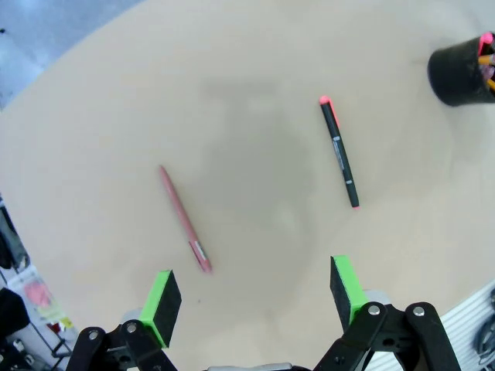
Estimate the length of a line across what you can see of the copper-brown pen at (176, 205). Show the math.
Actual size: about 14.1 cm
Edges: (159, 167), (208, 272)
Size in pixels = sqrt((208 - 159)^2 + (272 - 167)^2) = 116 px
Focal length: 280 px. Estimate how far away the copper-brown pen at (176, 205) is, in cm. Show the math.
Distance from the camera = focal length * actual size / size in pixels = 280 * 14.1 / 116 = 34.0 cm
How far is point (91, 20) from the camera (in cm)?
113.3
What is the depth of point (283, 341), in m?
0.365
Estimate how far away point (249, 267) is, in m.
0.341
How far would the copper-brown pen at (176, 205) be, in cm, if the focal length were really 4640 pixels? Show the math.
Distance from the camera = focal length * actual size / size in pixels = 4640 * 14.1 / 116 = 564.0 cm
